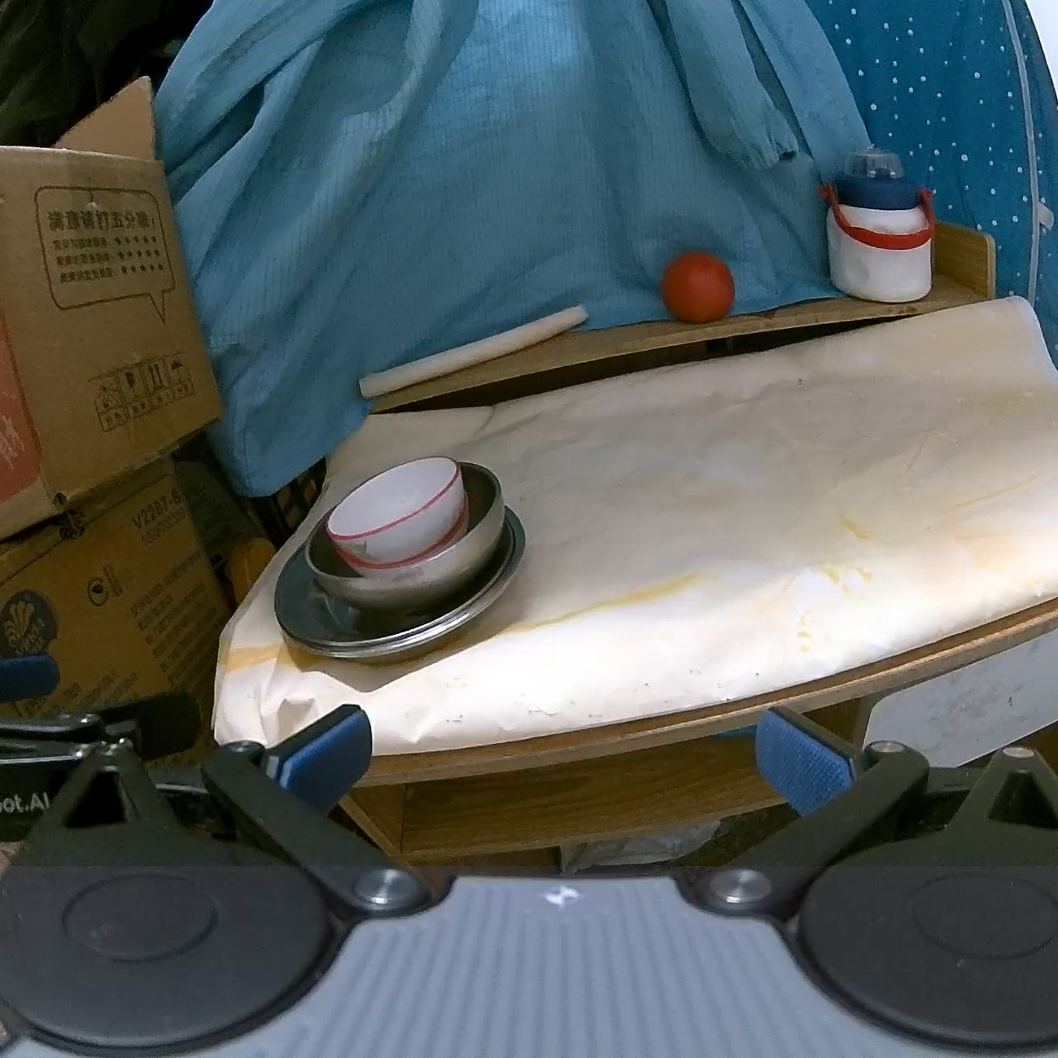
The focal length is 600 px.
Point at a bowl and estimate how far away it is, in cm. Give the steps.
Location: (404, 512)
Edge pixels: (334, 546), (463, 488)
Apparent span = √((463 − 334)² + (546 − 488)²) = 141 px
True span ≈ 8.1 cm
Depth = focal length × true span / apparent span = 600 × 8.1 / 141 = 34.5 cm
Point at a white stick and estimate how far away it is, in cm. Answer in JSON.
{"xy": [522, 336], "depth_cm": 54.6}
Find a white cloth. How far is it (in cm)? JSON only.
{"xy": [735, 526], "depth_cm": 37.6}
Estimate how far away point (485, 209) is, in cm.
50.1
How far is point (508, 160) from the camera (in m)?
0.477
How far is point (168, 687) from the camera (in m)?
0.314
